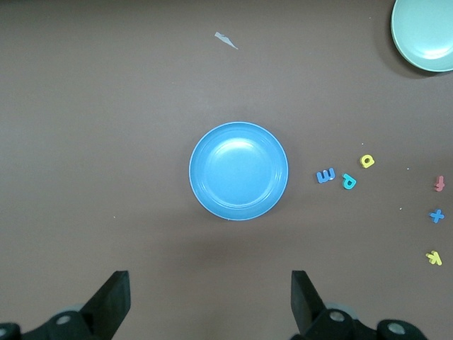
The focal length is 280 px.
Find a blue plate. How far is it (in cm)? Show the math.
Location: (238, 166)
Endpoints: (189, 171), (287, 171)
Size in pixels = 287 − 189 = 98 px
Actual size ≈ 19.6 cm
Depth = focal length × actual size / size in pixels = 280 × 19.6 / 98 = 56.0 cm
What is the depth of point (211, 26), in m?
0.545
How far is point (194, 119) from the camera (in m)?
0.561
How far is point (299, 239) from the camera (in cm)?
58.7
